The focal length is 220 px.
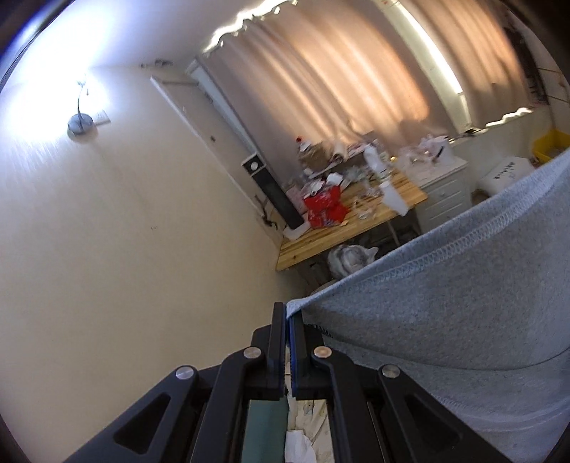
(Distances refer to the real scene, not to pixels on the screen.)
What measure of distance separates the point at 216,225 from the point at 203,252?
17.2 cm

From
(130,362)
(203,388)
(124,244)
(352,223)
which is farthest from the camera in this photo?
(352,223)

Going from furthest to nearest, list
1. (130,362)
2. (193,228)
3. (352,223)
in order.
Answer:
(352,223) → (193,228) → (130,362)

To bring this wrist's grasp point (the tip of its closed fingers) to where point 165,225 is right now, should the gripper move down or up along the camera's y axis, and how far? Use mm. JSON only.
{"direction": "up", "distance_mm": 119}

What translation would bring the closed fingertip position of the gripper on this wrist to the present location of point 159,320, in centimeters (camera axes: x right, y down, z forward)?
(-35.5, 16.4, 39.3)

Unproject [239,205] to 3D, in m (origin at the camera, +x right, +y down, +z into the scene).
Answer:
(-0.244, -0.235, 1.134)

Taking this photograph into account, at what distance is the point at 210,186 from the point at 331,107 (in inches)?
38.79

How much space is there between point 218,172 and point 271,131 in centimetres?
61.6

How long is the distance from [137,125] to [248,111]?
0.897m

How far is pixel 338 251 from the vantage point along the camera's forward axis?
973 millimetres

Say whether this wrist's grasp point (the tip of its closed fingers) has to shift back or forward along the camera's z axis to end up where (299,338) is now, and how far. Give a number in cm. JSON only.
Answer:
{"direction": "back", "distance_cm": 4.4}

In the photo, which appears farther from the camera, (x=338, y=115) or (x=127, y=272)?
(x=338, y=115)

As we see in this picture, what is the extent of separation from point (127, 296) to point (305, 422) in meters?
0.706

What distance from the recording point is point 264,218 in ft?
4.257

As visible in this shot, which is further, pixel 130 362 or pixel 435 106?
pixel 435 106

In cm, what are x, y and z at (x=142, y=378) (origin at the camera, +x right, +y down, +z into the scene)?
(-36.2, 32.6, 40.0)

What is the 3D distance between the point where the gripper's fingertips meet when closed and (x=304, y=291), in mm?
1214

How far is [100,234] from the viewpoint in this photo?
445 mm

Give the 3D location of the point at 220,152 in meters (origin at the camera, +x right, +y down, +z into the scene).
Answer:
(-0.384, -0.581, 1.178)

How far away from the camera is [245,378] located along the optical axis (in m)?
0.065

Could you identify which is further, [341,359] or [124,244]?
[124,244]

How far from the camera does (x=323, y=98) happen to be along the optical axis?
1211mm

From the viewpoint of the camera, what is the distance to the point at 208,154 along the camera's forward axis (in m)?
1.067

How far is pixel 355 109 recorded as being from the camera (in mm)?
1236

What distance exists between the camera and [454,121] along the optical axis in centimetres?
110.8

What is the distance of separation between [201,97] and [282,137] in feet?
2.286

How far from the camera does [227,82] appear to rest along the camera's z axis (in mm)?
1209
